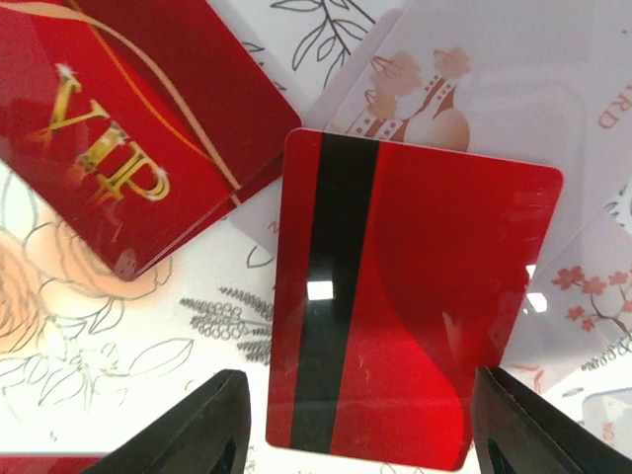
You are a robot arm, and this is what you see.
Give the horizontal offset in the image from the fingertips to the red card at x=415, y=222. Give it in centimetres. Right 1.0 centimeters.
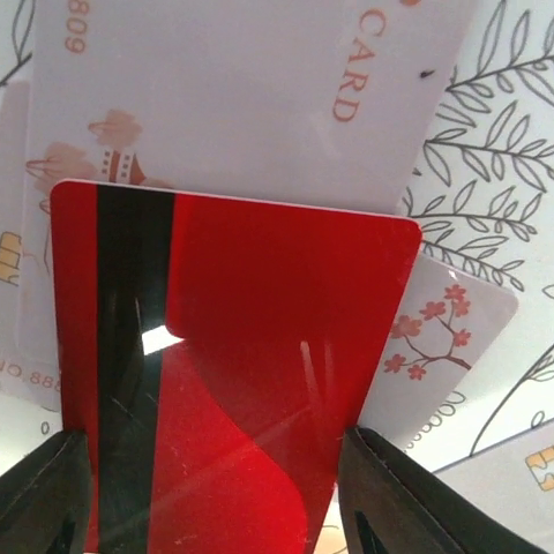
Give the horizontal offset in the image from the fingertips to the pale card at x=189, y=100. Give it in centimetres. Left 0.5 centimeters.
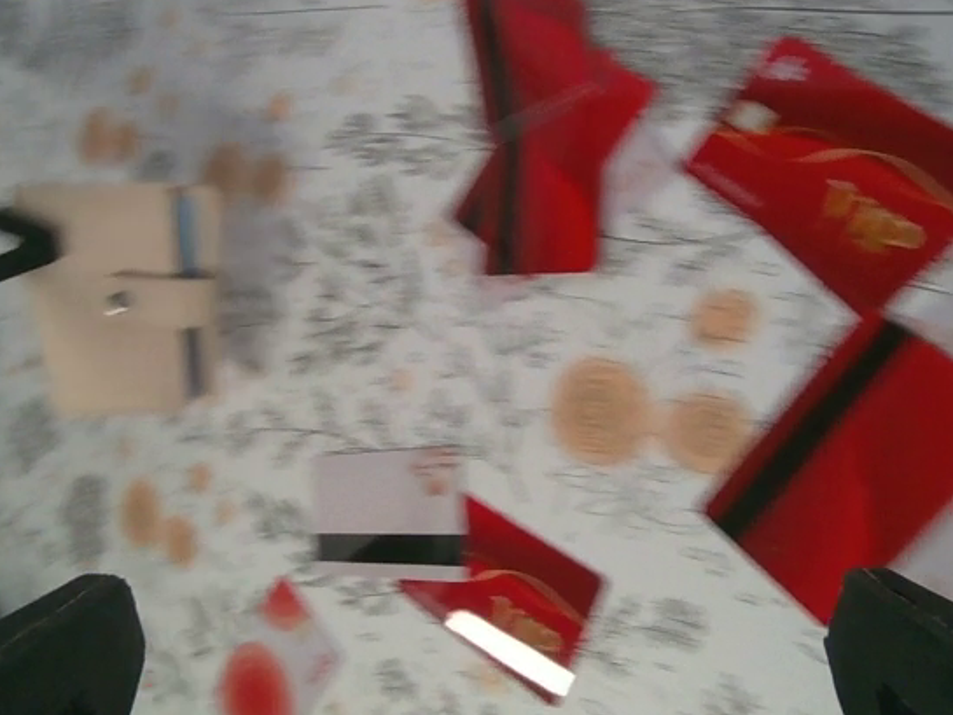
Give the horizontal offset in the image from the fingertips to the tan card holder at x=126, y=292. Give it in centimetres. Left 16.7 centimeters.
